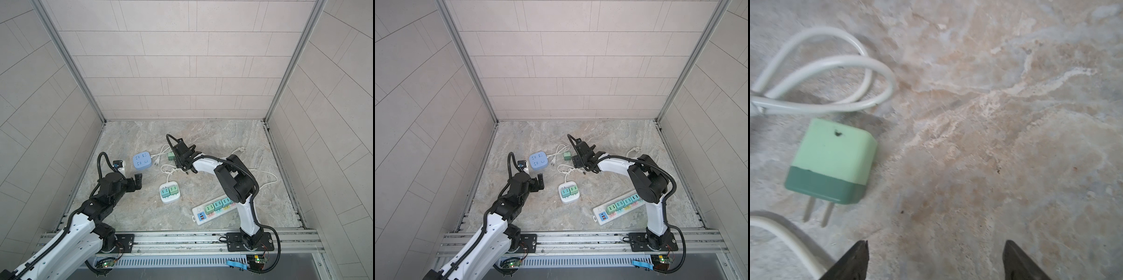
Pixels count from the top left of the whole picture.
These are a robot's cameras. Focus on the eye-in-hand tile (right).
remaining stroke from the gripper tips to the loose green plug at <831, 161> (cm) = 3.2
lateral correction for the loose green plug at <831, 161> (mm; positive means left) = 60
